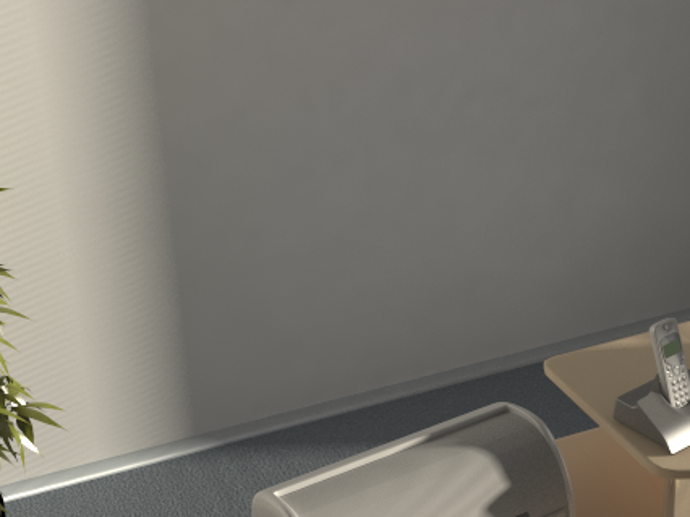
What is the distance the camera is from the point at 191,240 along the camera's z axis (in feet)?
11.3

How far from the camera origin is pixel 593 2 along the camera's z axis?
3.60 metres

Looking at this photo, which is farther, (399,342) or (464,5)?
(399,342)

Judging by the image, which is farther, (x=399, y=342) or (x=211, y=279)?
(x=399, y=342)

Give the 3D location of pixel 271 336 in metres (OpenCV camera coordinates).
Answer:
(-0.19, 0.20, 3.63)

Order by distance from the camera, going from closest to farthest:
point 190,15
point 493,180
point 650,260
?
point 190,15
point 493,180
point 650,260

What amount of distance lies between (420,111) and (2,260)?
3.49 feet

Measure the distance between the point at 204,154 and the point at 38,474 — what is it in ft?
2.95

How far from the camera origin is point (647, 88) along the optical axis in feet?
12.4

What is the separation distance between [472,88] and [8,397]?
4.57 feet

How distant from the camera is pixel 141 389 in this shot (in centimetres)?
355

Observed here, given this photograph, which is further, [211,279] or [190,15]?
[211,279]

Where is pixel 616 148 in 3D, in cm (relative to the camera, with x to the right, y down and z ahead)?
(72, -29, 381)

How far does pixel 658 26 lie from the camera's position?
3700 mm

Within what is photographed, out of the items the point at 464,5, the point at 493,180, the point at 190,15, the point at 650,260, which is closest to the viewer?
the point at 190,15

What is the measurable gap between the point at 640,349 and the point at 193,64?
1.41 metres

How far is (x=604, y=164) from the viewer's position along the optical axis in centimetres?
381

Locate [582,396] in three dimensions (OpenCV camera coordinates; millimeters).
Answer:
(355, 206, 2145)

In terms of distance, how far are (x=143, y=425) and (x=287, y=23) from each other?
106 centimetres

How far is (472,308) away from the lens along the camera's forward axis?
3.84 meters

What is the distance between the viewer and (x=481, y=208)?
372 cm

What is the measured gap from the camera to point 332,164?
138 inches

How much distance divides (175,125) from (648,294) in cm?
151
